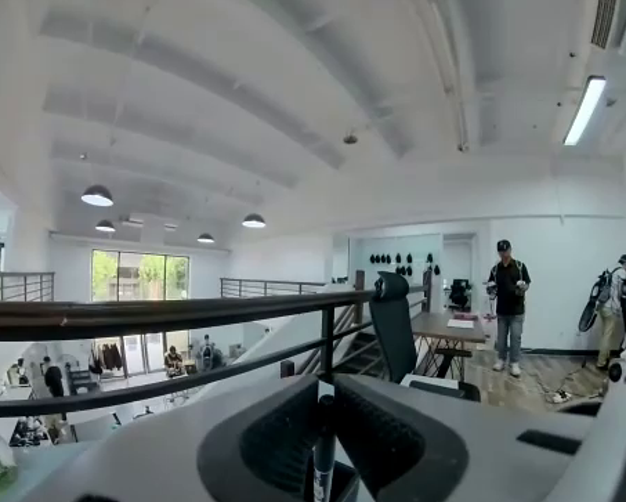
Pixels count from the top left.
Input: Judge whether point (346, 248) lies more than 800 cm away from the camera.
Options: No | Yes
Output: No
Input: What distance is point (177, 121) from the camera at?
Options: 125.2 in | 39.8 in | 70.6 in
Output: 125.2 in
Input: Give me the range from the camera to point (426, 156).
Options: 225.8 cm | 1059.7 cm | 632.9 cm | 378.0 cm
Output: 378.0 cm
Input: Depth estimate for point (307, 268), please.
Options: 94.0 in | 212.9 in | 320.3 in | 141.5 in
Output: 212.9 in
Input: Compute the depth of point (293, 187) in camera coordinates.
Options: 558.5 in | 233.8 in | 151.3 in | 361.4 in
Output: 233.8 in
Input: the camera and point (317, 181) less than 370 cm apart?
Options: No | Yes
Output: No
